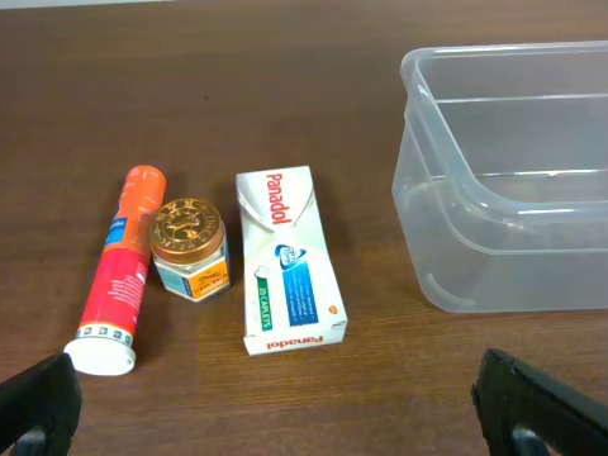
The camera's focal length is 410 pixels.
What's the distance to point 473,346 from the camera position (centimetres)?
roughly 23 centimetres
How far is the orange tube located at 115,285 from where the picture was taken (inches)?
roughly 9 inches
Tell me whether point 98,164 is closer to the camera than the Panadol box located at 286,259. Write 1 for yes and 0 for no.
0
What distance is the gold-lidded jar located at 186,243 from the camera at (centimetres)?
roughly 21 centimetres
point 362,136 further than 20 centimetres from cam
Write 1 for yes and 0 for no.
1
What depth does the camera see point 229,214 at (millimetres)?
roughly 292 millimetres
